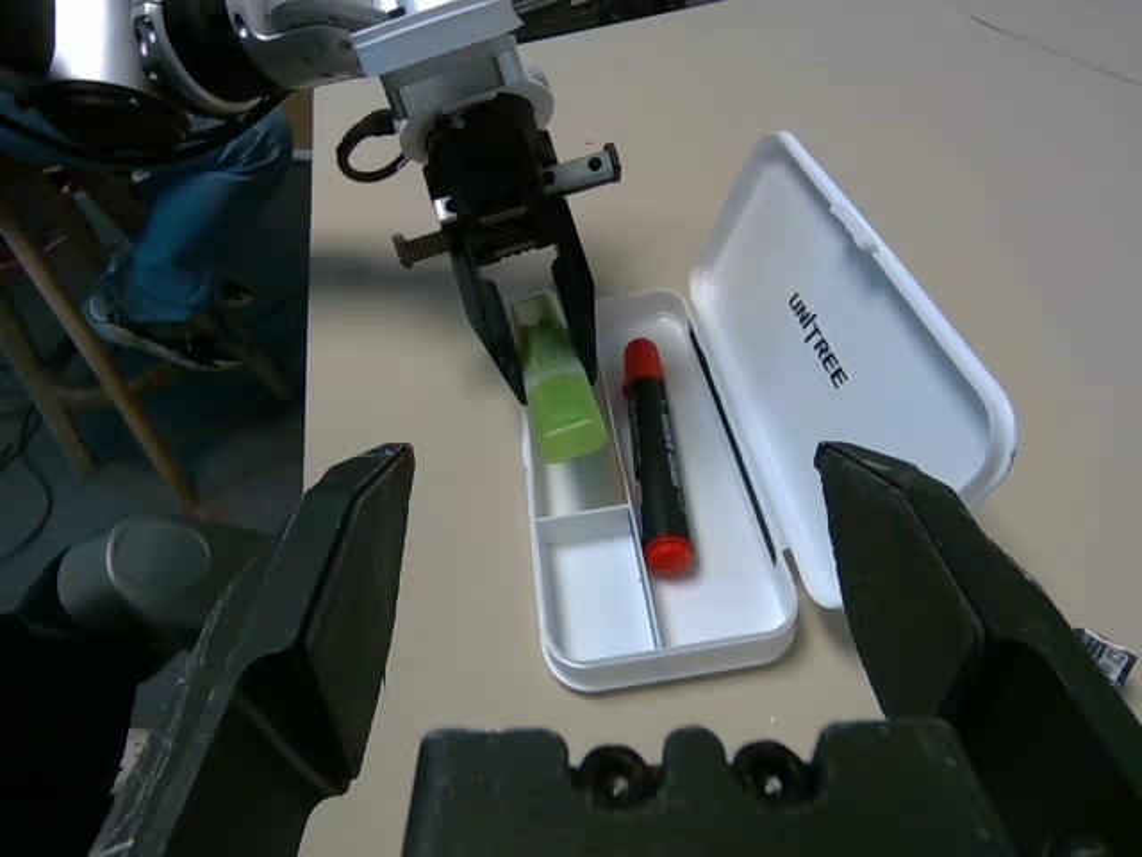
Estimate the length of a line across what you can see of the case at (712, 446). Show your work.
Actual span ≈ 15.9 cm
Edges: (536, 588), (917, 283)
Span in the image = sqrt((917 - 536)^2 + (588 - 283)^2) = 488 px
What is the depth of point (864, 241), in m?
0.231
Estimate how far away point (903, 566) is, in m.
0.092
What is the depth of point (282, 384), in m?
1.475
